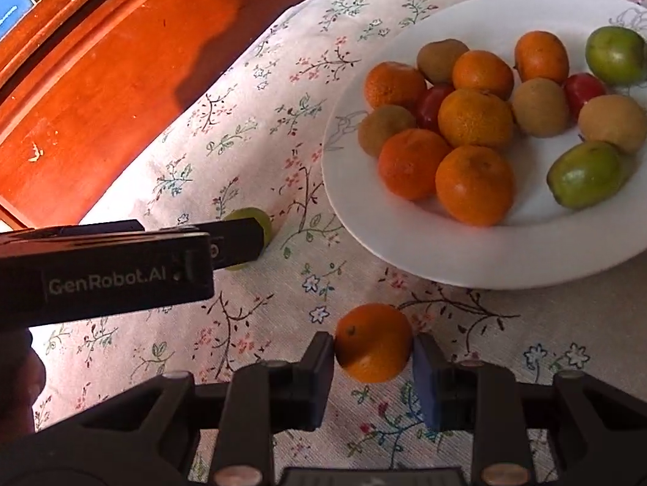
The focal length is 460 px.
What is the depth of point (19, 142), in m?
0.297
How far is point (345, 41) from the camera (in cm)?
32.1
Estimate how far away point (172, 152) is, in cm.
34.3
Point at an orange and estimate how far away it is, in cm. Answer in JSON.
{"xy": [372, 343], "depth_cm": 13.5}
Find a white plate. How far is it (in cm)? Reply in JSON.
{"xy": [545, 243], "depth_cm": 16.2}
